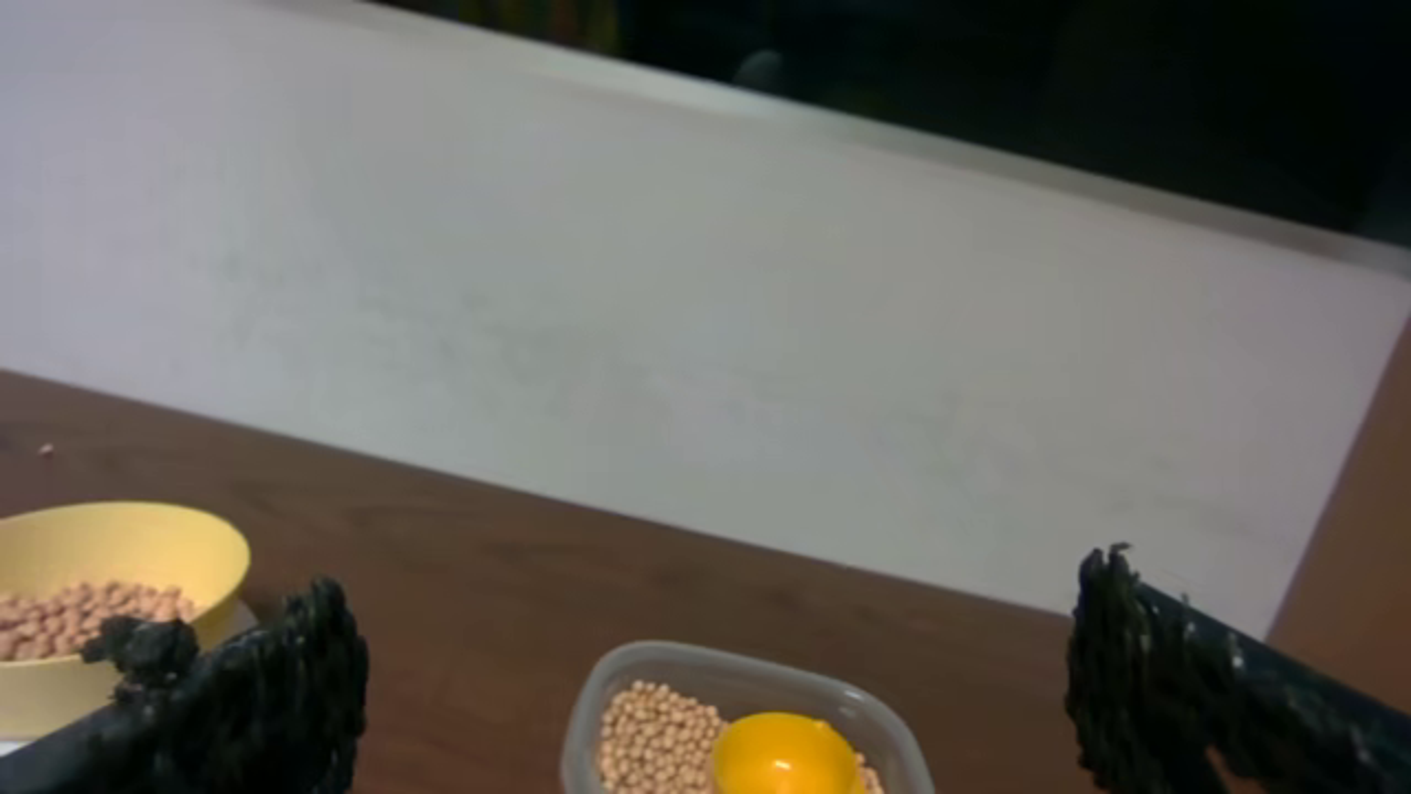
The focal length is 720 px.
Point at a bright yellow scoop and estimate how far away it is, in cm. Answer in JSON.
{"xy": [781, 753], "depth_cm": 32.1}
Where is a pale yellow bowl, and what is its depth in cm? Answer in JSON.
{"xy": [128, 541], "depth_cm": 34.9}
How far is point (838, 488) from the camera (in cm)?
63.2
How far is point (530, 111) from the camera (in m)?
0.56
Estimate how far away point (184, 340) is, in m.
0.62
